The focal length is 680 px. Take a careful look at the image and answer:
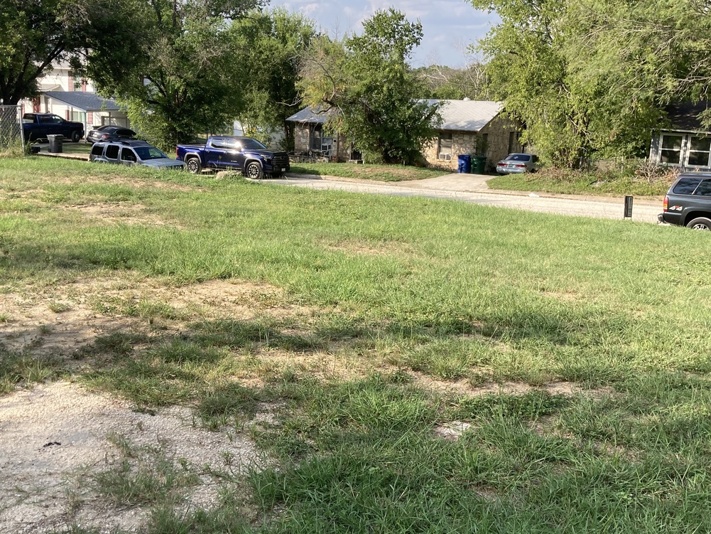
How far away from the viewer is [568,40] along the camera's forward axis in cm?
3064

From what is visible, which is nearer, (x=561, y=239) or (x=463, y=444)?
(x=463, y=444)

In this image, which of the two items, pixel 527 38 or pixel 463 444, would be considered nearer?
pixel 463 444

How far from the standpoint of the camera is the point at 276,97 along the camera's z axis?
49047 millimetres

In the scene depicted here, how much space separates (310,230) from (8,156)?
13305 millimetres

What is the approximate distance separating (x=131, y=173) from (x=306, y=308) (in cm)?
1364

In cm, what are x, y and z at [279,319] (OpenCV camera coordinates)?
(-75, 52, 669)

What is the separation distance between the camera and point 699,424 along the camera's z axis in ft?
14.7

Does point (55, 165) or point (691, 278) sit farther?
point (55, 165)

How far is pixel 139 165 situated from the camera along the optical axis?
2275 centimetres

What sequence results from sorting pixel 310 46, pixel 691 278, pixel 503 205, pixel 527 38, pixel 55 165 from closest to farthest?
pixel 691 278, pixel 55 165, pixel 503 205, pixel 527 38, pixel 310 46

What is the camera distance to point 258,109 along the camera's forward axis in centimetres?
4740

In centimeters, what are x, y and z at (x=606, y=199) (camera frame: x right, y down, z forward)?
(1091, -293, 3046)

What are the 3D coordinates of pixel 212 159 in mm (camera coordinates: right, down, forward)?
(-6474, -4850, 30600)

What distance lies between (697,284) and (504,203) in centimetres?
1696

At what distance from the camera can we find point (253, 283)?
8.16 metres

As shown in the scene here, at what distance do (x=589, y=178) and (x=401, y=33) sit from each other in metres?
13.6

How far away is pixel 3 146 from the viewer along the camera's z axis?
21545mm

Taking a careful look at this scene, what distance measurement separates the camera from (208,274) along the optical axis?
8.38 metres

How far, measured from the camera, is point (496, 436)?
4.19 metres

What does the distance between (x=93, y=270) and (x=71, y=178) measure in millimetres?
9461

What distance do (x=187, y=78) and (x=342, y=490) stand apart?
122 feet

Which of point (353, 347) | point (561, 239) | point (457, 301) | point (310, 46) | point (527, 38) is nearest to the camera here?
point (353, 347)
